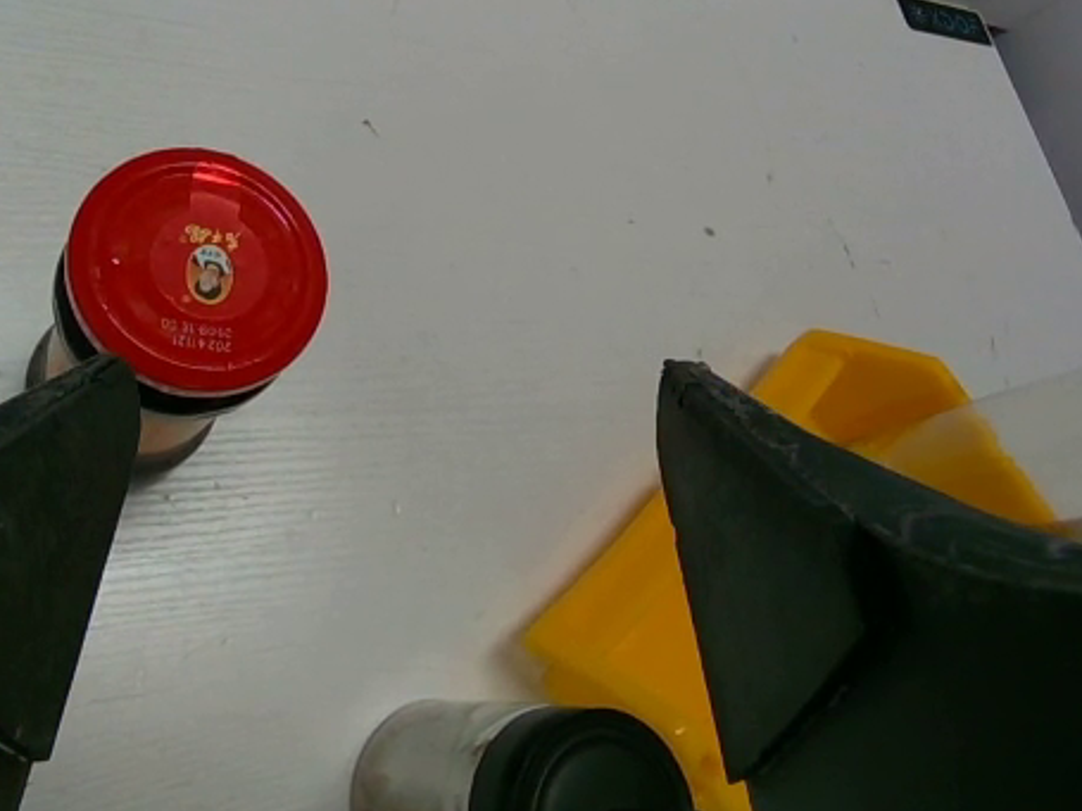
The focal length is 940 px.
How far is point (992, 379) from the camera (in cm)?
58.6
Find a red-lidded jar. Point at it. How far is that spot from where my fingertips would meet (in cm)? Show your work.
Where the fingertips would meet: pixel (393, 375), depth ≈ 14.9 cm
Red-lidded jar: pixel (193, 274), depth ≈ 23.1 cm
Ahead = object depth - fingertip depth = 23.1 - 14.9 = 8.2 cm
Right of the fingertips ≈ -5.2 cm
Down from the fingertips ≈ -1.6 cm
Straight-line distance = √(ahead² + right² + down²) = √(8.2² + (-5.2)² + (-1.6)²) = 9.8 cm
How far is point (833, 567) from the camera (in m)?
0.083
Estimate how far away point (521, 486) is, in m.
0.405
